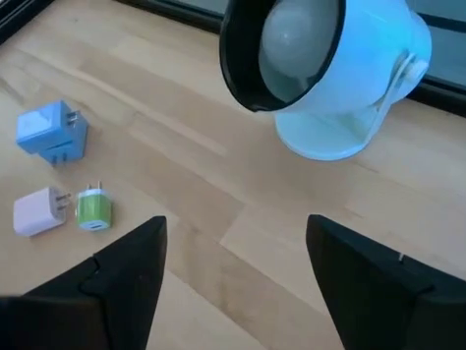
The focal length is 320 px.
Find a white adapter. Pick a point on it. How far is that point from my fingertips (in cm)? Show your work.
Where the fingertips would meet: pixel (242, 230), depth ~ 10.9 cm
White adapter: pixel (40, 206), depth ~ 33.5 cm
Forward = object depth - fingertip depth = 33.5 - 10.9 = 22.6 cm
Right of the fingertips ~ -19.1 cm
Down from the fingertips ~ 1.4 cm
Total distance = sqrt(forward**2 + right**2 + down**2) = sqrt(22.6**2 + (-19.1)**2 + 1.4**2) = 29.6 cm
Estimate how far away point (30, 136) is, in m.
0.348
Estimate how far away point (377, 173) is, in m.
0.307
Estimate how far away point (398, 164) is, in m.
0.306
